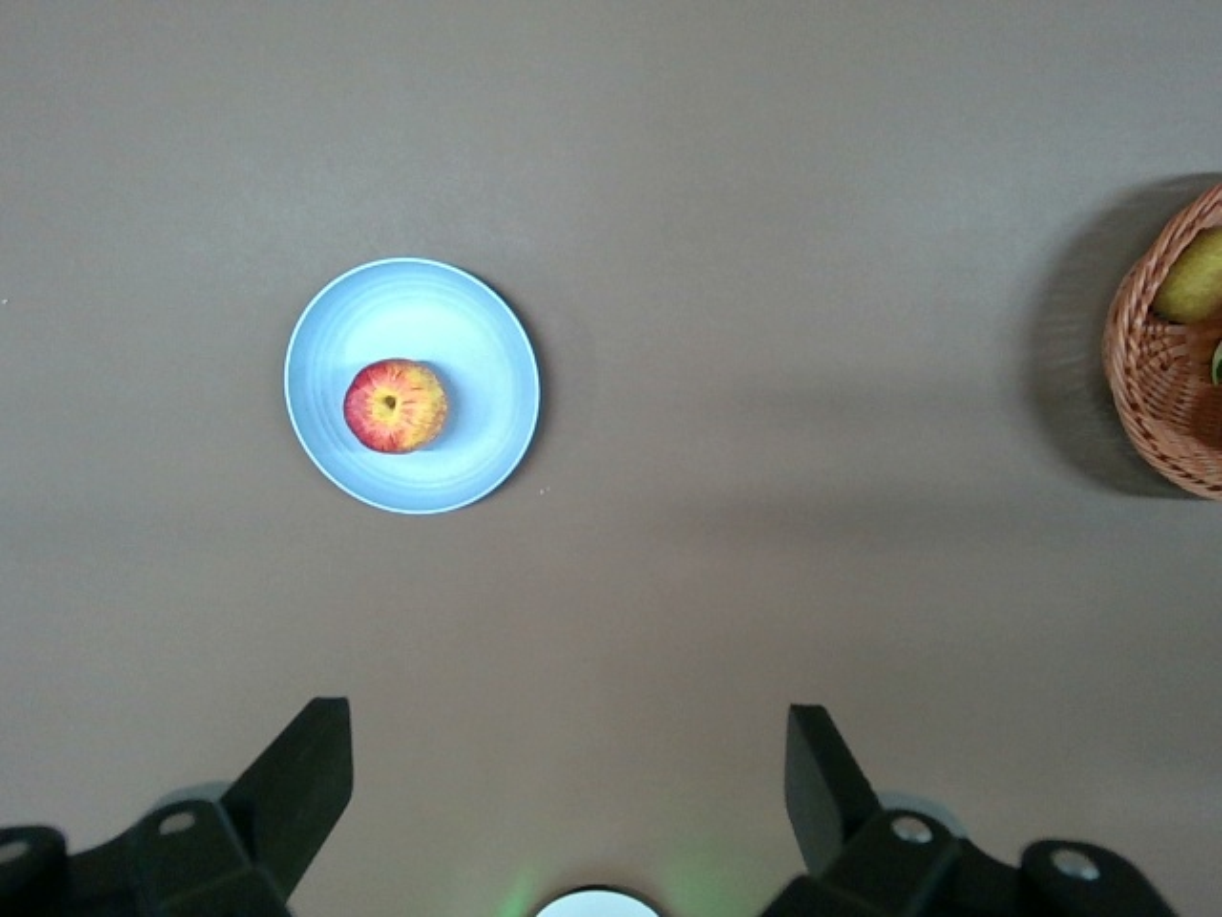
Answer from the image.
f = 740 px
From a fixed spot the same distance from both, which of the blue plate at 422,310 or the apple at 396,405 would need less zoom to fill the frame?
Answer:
the blue plate
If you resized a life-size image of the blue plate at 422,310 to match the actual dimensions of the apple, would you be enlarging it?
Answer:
no
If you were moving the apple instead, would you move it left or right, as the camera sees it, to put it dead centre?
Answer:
right
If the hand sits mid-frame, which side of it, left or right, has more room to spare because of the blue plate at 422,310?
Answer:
right
